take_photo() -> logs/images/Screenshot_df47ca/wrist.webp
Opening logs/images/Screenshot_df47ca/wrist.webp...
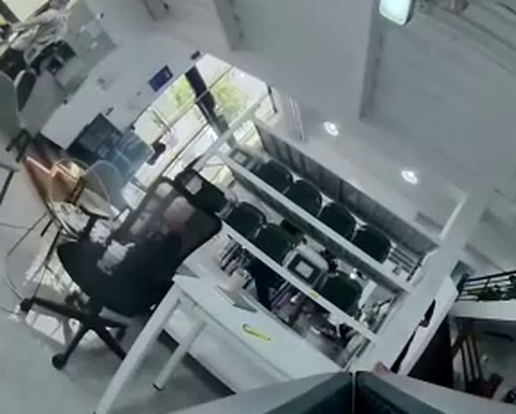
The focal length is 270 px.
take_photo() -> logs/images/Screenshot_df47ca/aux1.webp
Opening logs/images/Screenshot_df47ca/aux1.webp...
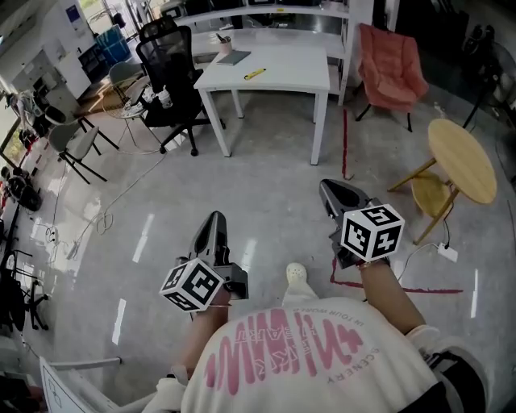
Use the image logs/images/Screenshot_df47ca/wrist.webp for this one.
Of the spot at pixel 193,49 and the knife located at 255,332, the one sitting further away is the spot at pixel 193,49.
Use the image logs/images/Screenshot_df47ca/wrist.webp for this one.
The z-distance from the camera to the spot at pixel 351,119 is 10.1 ft.
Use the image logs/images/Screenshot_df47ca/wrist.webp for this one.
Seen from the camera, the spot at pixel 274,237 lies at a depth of 7.5 ft.
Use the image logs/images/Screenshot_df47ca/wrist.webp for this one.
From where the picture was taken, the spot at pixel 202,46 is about 14.4 ft away.
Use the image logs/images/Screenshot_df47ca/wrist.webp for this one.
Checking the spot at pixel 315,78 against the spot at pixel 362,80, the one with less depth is the spot at pixel 362,80.
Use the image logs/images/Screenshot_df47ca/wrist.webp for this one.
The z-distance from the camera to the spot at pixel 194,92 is 23.3 ft.
